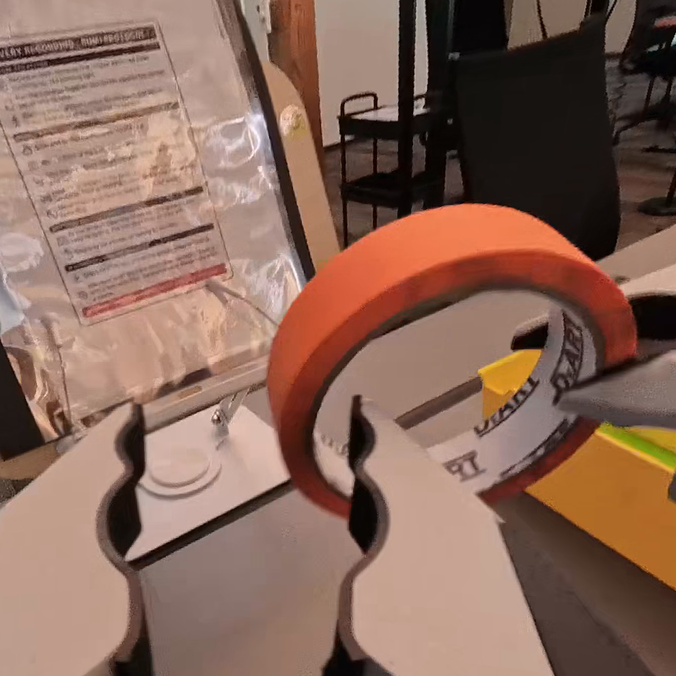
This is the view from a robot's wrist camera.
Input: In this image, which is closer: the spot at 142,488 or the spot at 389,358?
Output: spot at 142,488
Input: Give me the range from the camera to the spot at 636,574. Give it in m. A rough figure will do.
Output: 0.42
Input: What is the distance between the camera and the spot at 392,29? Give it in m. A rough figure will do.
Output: 5.64
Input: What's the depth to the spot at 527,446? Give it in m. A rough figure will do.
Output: 0.18
